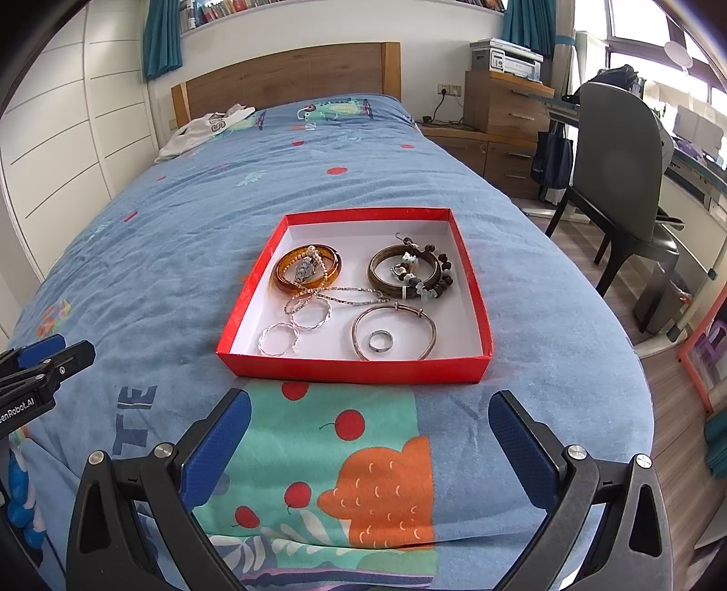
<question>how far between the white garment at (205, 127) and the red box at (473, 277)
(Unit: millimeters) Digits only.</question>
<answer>1618</answer>
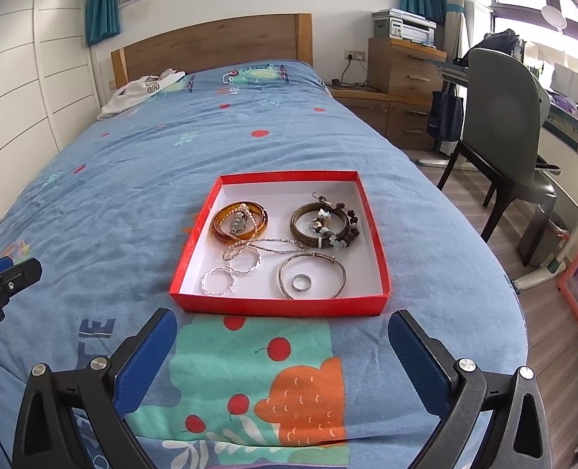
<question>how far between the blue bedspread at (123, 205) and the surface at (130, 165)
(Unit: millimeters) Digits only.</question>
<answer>181</answer>
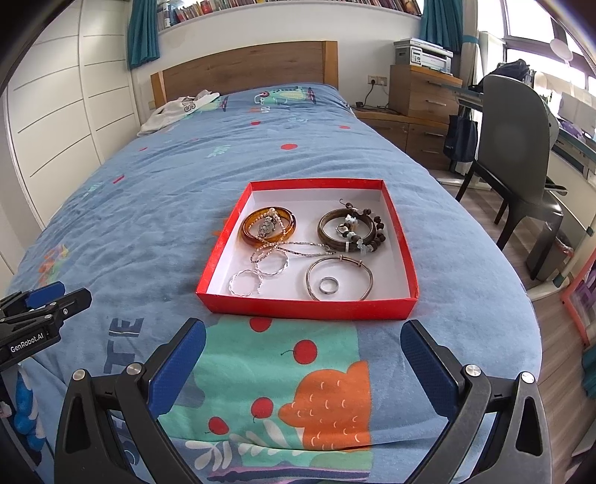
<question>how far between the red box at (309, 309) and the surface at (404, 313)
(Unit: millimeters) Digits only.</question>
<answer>84</answer>
